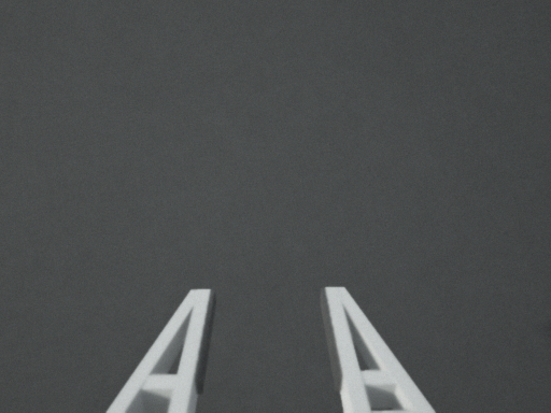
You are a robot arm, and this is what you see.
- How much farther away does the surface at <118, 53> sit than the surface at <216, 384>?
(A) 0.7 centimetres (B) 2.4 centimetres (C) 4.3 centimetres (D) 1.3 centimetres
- C
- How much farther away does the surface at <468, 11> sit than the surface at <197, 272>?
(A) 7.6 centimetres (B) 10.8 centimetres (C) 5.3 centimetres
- C
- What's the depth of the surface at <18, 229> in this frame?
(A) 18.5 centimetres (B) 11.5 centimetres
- A
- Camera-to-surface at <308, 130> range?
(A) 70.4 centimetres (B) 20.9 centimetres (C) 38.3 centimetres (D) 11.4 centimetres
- B
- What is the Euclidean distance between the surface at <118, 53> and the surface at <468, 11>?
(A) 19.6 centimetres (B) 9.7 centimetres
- A
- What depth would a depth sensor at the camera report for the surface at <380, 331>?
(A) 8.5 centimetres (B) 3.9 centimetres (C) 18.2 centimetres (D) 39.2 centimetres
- C
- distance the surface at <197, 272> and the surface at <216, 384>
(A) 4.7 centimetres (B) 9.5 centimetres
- A
